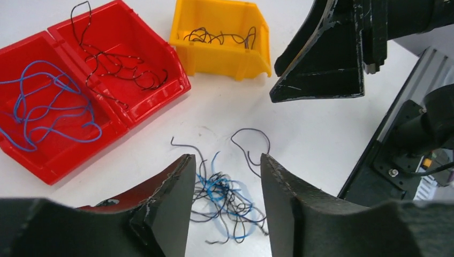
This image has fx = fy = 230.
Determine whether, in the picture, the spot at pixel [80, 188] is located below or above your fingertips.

below

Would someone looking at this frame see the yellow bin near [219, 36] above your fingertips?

yes

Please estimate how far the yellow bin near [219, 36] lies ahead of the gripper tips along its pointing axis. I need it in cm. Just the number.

36.4

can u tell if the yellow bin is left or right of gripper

left

